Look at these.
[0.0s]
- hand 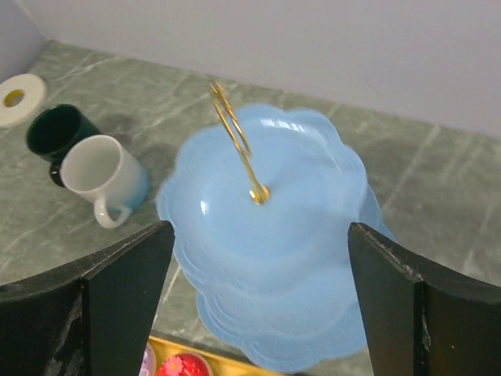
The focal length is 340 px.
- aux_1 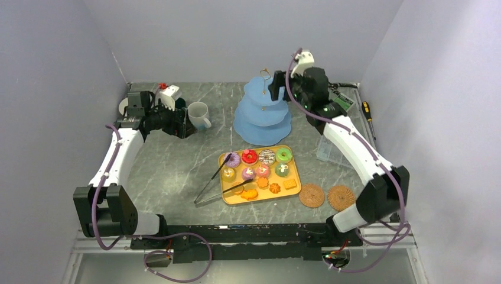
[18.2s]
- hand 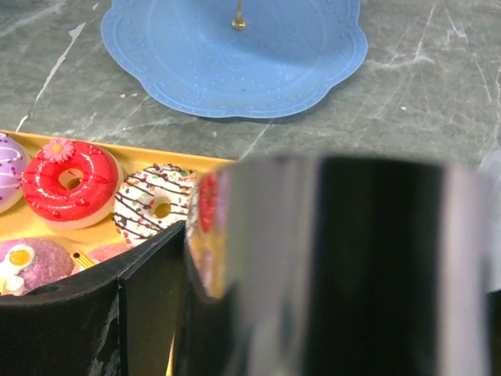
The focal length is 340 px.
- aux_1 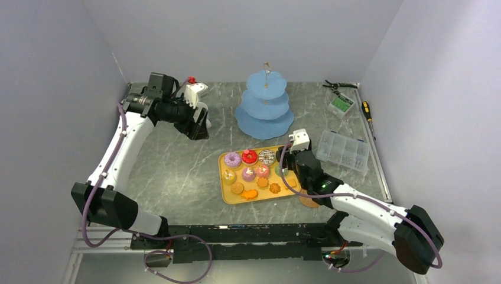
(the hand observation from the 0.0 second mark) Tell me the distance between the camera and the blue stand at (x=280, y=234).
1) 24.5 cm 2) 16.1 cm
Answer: 1) 24.5 cm
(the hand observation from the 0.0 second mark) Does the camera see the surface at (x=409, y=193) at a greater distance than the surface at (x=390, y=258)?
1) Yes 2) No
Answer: 1) Yes
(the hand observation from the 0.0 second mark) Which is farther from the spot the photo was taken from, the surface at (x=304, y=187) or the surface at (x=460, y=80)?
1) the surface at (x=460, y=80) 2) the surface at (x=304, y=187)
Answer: 1) the surface at (x=460, y=80)
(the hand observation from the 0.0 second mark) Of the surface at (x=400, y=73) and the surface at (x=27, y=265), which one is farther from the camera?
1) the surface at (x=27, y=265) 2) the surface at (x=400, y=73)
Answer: 1) the surface at (x=27, y=265)
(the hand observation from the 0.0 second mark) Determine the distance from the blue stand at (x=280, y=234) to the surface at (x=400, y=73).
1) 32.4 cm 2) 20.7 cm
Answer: 1) 32.4 cm
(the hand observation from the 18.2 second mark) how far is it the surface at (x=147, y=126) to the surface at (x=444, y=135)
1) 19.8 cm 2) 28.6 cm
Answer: 2) 28.6 cm
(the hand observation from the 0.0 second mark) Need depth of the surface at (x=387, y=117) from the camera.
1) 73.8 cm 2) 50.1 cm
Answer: 2) 50.1 cm
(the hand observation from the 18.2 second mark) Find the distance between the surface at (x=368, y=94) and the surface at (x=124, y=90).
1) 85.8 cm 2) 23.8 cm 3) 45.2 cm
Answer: 2) 23.8 cm
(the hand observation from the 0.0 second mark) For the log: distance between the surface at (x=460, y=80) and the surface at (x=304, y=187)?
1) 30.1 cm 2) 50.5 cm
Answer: 1) 30.1 cm
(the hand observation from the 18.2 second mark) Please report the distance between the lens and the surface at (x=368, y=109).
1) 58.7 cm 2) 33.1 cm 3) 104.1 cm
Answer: 2) 33.1 cm
